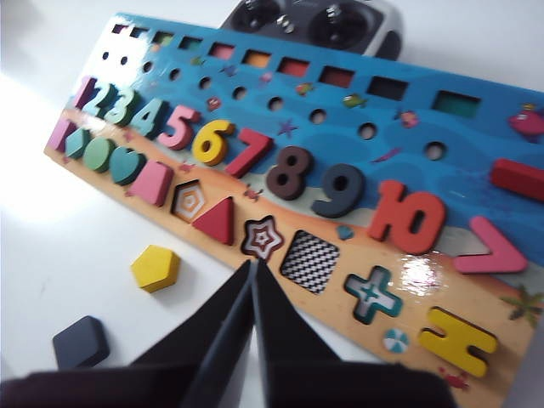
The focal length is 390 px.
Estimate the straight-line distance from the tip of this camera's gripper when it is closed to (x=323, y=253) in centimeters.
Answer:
12.0

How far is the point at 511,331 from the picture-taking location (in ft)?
0.656

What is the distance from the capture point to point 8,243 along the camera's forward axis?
36.5 cm

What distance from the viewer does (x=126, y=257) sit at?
0.315 m

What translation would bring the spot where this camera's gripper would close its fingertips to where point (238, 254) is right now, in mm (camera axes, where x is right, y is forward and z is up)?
(-20, 140, -12)

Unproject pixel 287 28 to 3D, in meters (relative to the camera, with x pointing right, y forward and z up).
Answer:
(0.009, 0.335, 0.152)

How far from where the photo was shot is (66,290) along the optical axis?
1.034 feet

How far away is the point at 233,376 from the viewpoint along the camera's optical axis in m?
0.105

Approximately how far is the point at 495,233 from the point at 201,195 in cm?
20.4

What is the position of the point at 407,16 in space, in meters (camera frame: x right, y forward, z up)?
(0.132, 0.396, 0.191)

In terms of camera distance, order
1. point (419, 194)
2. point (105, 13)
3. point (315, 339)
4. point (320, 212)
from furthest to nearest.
1. point (105, 13)
2. point (320, 212)
3. point (419, 194)
4. point (315, 339)

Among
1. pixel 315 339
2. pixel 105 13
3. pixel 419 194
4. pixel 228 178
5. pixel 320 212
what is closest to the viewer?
pixel 315 339

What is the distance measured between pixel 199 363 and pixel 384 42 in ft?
0.956

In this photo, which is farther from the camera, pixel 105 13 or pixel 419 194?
pixel 105 13

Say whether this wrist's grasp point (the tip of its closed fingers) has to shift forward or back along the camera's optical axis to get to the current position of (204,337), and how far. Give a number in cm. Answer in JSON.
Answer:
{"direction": "back", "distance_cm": 4.7}

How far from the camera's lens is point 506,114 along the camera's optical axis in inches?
8.93

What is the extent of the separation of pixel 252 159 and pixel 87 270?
16.7 cm

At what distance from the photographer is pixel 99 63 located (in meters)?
0.408

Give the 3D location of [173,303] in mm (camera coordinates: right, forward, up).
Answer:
(-76, 283, -72)

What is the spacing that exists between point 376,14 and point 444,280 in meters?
0.219

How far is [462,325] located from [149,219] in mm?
243

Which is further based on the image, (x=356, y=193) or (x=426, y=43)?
(x=426, y=43)

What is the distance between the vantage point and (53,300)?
314mm

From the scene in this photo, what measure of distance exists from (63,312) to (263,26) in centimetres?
29.4

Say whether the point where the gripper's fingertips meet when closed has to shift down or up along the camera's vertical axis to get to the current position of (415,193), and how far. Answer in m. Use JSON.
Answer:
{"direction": "up", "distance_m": 0.030}

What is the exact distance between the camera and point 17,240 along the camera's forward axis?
0.363 metres

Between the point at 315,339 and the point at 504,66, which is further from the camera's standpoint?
the point at 504,66
